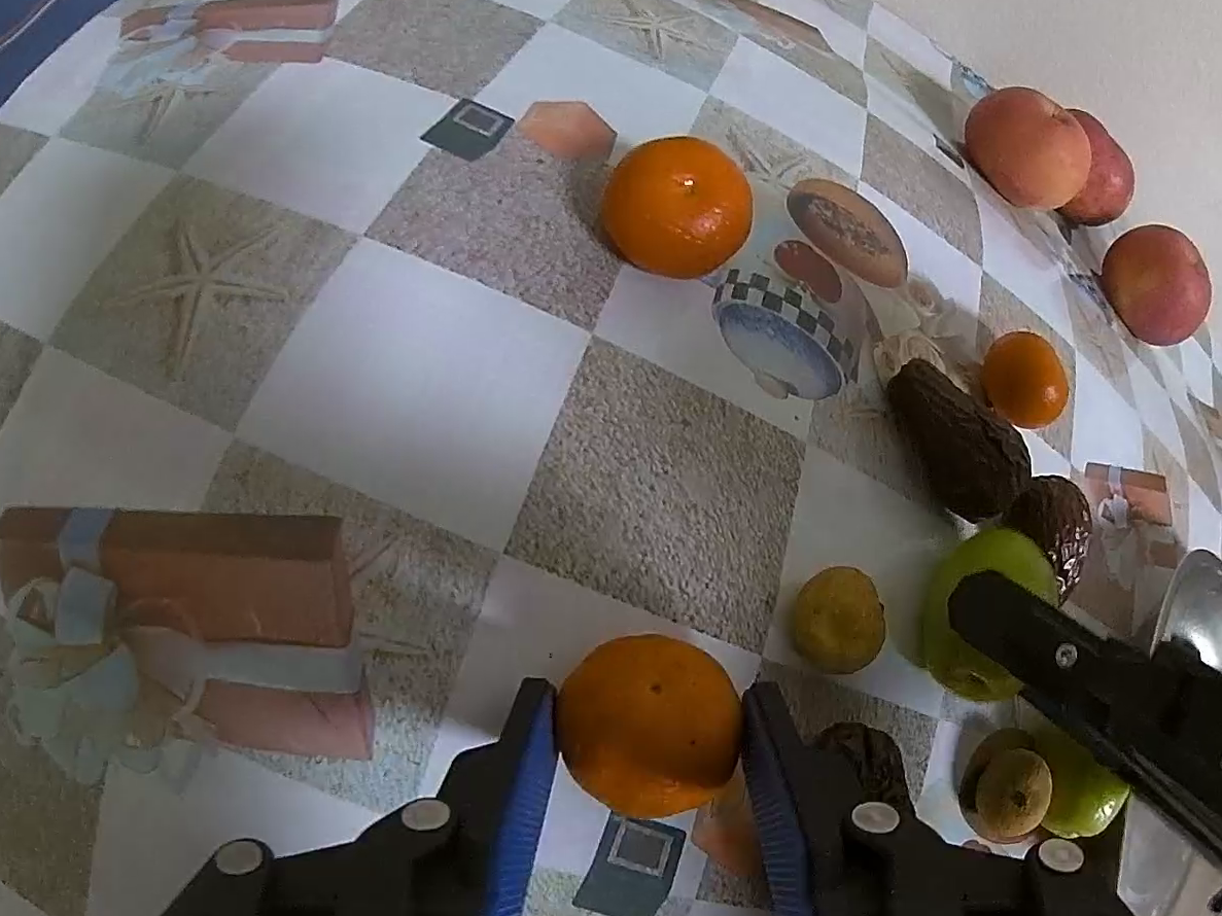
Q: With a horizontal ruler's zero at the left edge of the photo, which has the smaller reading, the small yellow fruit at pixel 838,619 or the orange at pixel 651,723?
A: the orange
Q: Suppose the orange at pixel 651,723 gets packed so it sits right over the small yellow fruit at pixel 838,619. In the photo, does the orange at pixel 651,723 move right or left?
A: right
